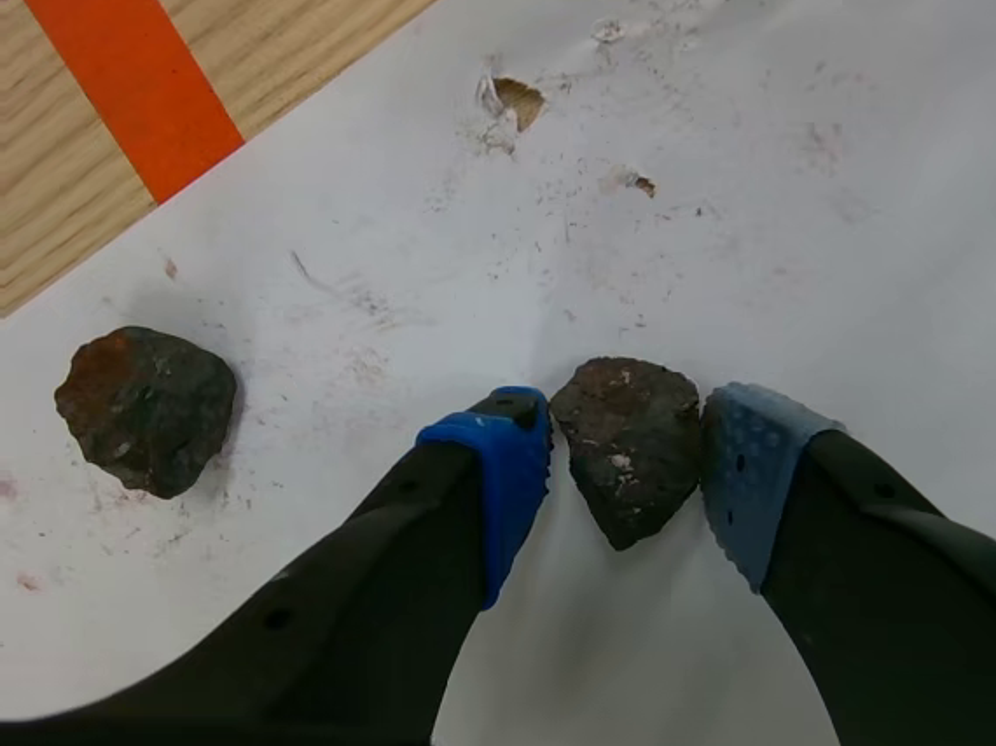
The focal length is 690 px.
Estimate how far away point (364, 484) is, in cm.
12.7
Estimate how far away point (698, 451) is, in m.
0.11
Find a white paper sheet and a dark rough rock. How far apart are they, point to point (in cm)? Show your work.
White paper sheet: pixel (876, 234), depth ~ 10.6 cm
Dark rough rock: pixel (145, 399), depth ~ 11.1 cm
Gap in the image plane ~ 11.9 cm
Depth gap = 11.1 - 10.6 = 0.5 cm
Distance = sqrt(gap in the image plane**2 + depth gap**2) = sqrt(11.9**2 + 0.5**2) = 11.9 cm
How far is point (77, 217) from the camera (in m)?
0.12
